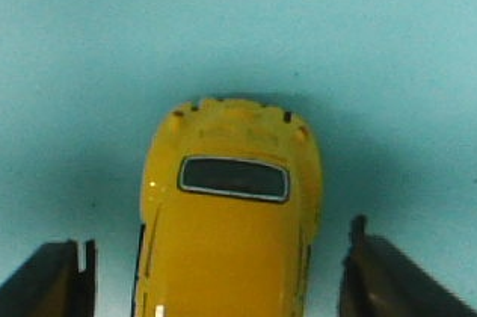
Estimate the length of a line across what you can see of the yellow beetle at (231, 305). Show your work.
Physical size ≈ 3.5 cm
Endpoints: (133, 296), (301, 313)
Size in pixels = √((301 - 133)² + (313 - 296)²) = 169 px
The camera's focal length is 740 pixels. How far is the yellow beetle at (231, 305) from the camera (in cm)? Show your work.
Distance from the camera = focal length × physical size / size in pixels = 740 × 3.5 / 169 = 15.3 cm
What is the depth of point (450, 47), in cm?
20.9
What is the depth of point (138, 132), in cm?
21.0
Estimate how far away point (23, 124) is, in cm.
21.2
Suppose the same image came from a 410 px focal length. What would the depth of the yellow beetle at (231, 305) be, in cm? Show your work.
Distance from the camera = focal length × physical size / size in pixels = 410 × 3.5 / 169 = 8.5 cm
